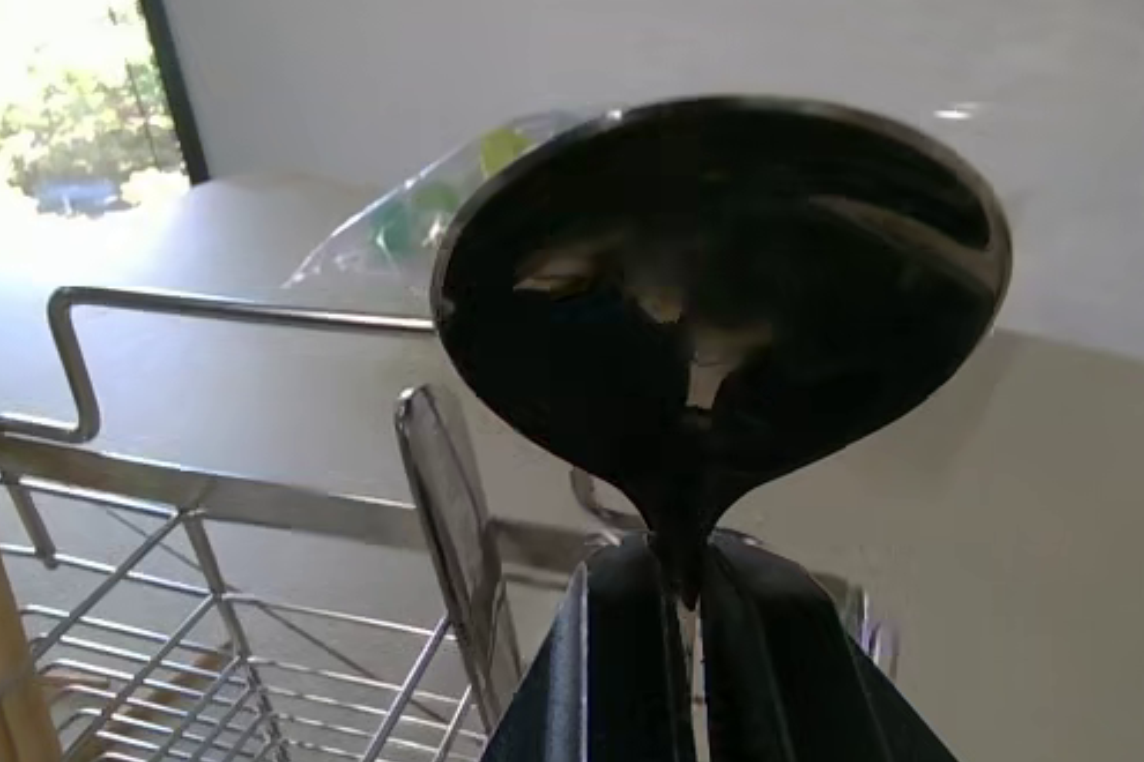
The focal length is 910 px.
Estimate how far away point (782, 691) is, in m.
0.07
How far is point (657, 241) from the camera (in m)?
0.09
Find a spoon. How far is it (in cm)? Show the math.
Location: (696, 294)
Endpoints: (534, 442), (896, 123)
Apparent size = √((896 - 534)² + (442 - 123)²) = 482 px
Actual size ≈ 4.5 cm
Depth = focal length · actual size / apparent size = 910 · 4.5 / 482 = 8.5 cm
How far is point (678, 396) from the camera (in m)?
0.09
